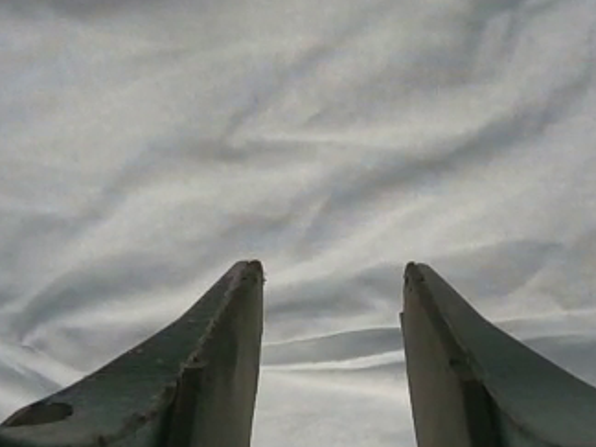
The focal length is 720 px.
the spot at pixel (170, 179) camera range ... 25 centimeters
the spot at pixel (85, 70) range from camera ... 23 centimeters
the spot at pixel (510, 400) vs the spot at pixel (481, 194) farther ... the spot at pixel (481, 194)
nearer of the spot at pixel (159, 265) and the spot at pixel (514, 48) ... the spot at pixel (514, 48)
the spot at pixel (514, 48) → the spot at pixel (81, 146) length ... 14 centimeters
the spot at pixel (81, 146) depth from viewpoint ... 24 centimeters
